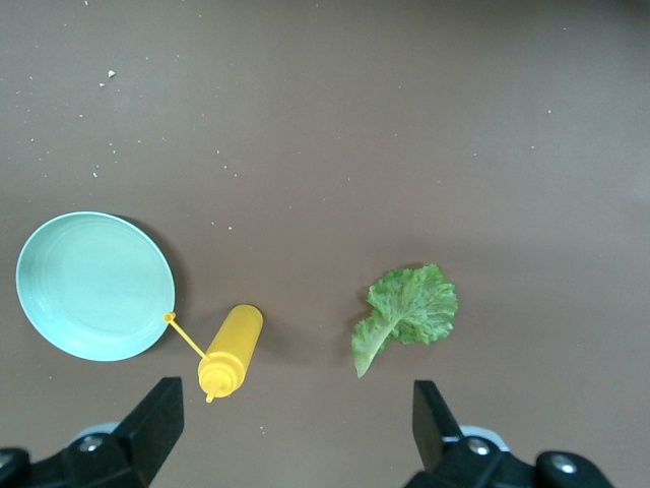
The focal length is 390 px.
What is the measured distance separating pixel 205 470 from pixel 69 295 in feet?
1.048

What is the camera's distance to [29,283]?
0.496 metres

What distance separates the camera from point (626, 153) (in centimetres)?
48.8

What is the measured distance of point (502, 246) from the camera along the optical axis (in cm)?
51.2

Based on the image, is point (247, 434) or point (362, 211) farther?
point (247, 434)

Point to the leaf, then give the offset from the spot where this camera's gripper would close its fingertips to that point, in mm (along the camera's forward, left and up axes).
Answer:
(406,310), offset (346, -113, -24)

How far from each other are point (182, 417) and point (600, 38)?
580 mm

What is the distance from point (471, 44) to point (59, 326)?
630 mm

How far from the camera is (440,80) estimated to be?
468mm

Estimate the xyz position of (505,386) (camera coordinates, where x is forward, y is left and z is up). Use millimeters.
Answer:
(556, -253, -201)

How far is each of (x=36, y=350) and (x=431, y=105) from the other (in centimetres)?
61.7

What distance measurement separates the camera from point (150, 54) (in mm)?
458

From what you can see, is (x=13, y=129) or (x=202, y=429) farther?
(x=202, y=429)

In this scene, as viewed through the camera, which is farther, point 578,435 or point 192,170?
point 578,435

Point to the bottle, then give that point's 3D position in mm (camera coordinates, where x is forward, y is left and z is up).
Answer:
[231, 351], at (398, 98, -107)

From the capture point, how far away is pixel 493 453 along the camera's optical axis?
100mm

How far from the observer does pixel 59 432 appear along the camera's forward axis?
1.852ft

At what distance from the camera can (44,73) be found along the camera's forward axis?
461 millimetres

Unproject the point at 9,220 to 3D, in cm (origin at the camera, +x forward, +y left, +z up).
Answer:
(49.8, 40.7, 3.3)
